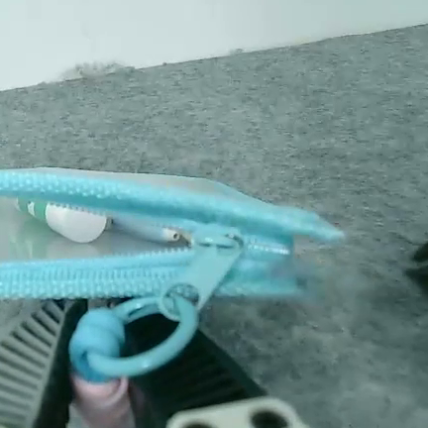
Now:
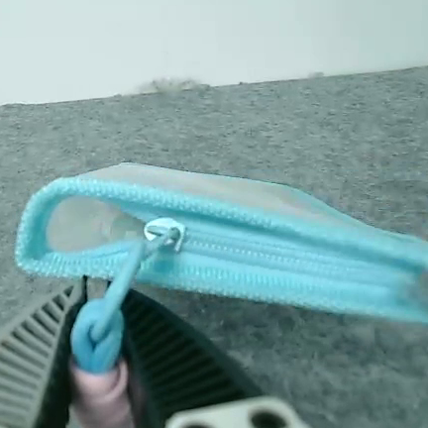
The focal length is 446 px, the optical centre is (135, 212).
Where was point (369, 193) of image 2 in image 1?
[288, 163]
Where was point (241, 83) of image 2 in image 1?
[165, 64]
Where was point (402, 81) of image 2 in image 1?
[317, 53]
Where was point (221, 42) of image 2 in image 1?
[141, 23]
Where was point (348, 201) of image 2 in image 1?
[268, 172]
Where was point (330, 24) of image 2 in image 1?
[245, 0]
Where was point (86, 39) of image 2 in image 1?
[1, 26]
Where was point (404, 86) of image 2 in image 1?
[319, 58]
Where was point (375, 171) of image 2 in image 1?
[294, 142]
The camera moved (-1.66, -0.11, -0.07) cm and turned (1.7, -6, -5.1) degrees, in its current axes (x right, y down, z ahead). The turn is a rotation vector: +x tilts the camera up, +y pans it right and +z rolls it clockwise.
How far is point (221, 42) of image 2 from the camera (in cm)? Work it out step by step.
Same point in image 1: (141, 23)
Lens distortion: small
Corrected for the turn = (141, 23) rotated by (-1.7, 6, 5.1) degrees = (204, 40)
Parallax in x = 204 − 221 = -17 px
Pixels from centre = 204 − 135 = 69 px
Depth = (focal length × move right − pixels from centre × move ahead) ÷ parallax = (446 × (-1.66) − 69 × (-0.07)) ÷ (-17) = (-740.36 − (-4.83)) ÷ (-17) = -735.53 ÷ (-17) = 43.3 cm
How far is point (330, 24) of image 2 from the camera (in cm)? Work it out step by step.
Same point in image 1: (245, 0)
Lens distortion: small
Corrected for the turn = (245, 0) rotated by (-1.7, 6, 5.1) degrees = (313, 22)
Parallax in x = 313 − 330 = -17 px
Pixels from centre = 313 − 135 = 178 px
Depth = (focal length × move right − pixels from centre × move ahead) ÷ parallax = (446 × (-1.66) − 178 × (-0.07)) ÷ (-17) = (-740.36 − (-12.46)) ÷ (-17) = -727.9 ÷ (-17) = 42.8 cm
